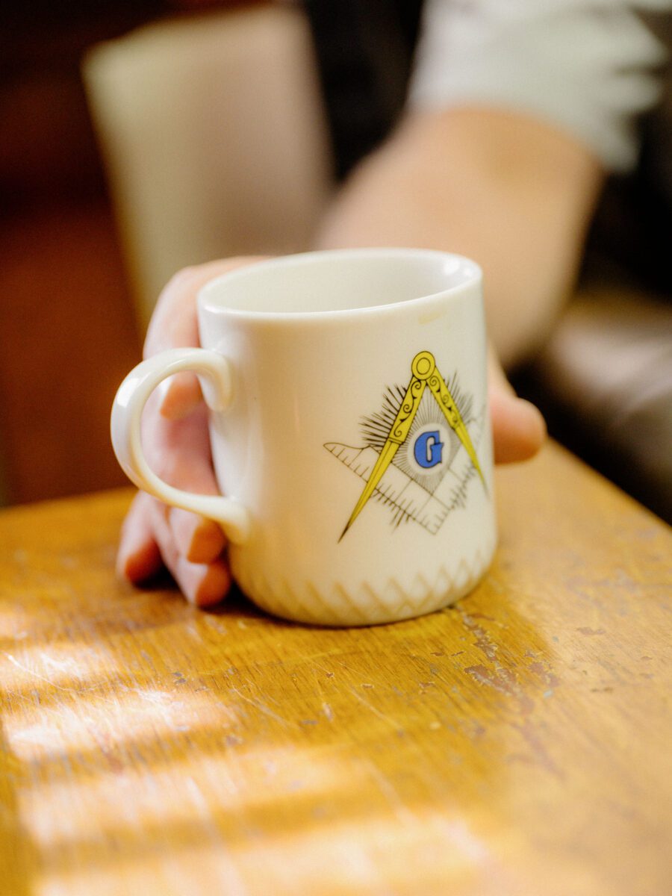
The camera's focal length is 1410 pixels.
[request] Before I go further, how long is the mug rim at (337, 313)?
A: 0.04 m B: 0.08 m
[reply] B: 0.08 m
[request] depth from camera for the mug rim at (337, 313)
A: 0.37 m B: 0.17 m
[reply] A: 0.37 m
